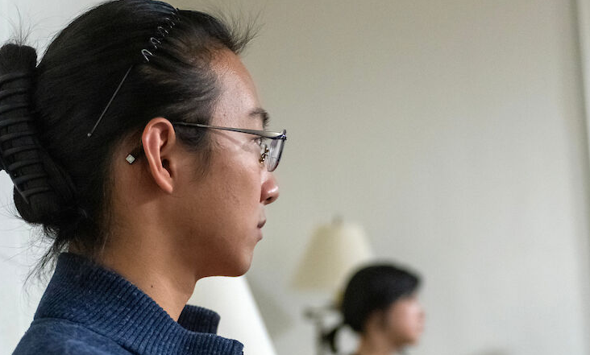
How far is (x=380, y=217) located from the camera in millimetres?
3839

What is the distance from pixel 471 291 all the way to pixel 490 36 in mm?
1343

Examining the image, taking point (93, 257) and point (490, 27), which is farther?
point (490, 27)

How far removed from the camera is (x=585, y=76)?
11.9 feet

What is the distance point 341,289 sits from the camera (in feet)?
11.6

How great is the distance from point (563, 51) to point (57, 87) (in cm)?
336

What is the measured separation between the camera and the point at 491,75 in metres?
3.78

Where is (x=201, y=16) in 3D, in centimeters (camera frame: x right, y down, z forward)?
(-12, -21, 96)

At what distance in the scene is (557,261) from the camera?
364 cm

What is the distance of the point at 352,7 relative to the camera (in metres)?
3.90

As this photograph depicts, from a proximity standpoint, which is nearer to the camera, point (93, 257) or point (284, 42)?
point (93, 257)

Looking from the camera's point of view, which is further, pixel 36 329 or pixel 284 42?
pixel 284 42

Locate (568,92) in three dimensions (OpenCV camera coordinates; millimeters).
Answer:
(1411, -441, 3690)

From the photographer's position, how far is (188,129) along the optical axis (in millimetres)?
876

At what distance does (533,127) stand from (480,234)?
0.62 meters

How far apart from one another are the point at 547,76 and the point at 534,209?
2.28 ft

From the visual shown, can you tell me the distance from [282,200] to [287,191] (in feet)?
0.19

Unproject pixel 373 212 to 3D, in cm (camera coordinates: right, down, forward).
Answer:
(42, 19, 385)

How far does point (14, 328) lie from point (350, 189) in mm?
2773

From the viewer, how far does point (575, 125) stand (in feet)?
12.1

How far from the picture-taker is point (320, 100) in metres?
3.92
